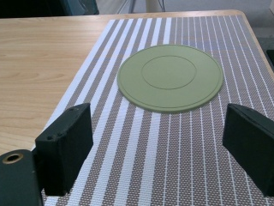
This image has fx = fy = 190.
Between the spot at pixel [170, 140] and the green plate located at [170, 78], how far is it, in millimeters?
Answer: Approximately 103 millimeters
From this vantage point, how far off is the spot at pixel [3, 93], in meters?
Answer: Approximately 0.310 meters
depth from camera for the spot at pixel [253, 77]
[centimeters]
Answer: Approximately 26.3 centimeters
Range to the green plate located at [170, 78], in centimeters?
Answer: Approximately 27.7 centimeters
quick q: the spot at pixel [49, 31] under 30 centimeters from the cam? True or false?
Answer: False
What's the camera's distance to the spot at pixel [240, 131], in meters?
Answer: Approximately 0.078 meters
